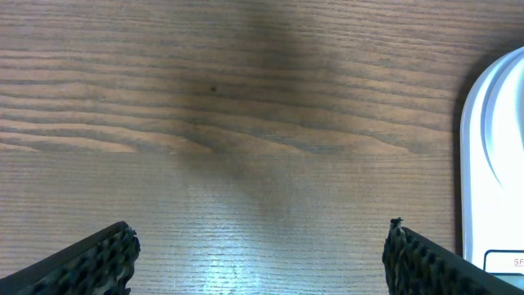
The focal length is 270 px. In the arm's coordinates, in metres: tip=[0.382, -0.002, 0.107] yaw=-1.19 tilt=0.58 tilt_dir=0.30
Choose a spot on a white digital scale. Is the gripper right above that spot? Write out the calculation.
White digital scale: pixel (492, 124)
Going straight down, the gripper lands at: (254, 208)
Gap right in the image ~ 0.173 m
Gap up in the image ~ 0.064 m
Image right, in the arm's axes = (cos(yaw), sin(yaw)) = (cos(-1.19), sin(-1.19)) = (0.372, -0.928)
Image up, in the arm's axes = (-sin(yaw), cos(yaw)) = (0.928, 0.372)
Move = gap right * image right + gap up * image up = 0.173 * (0.372, -0.928) + 0.064 * (0.928, 0.372) = (0.124, -0.137) m
New position = tip + move = (0.382, -0.002) + (0.124, -0.137) = (0.506, -0.139) m
Length of the move = sqrt(0.124**2 + (-0.137)**2) = 0.185 m
Lined up (within 0.02 m)? 0.185 >= 0.02, so no
